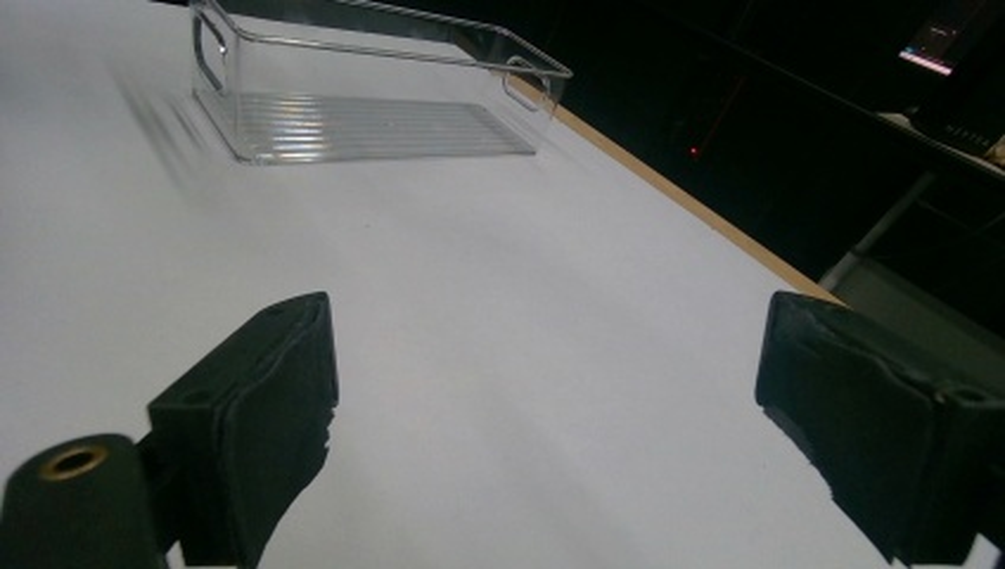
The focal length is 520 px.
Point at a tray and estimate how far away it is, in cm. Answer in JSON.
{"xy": [337, 79], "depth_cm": 40.1}
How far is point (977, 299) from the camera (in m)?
1.448
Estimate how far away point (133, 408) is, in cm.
16.9
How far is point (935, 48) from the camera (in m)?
1.261
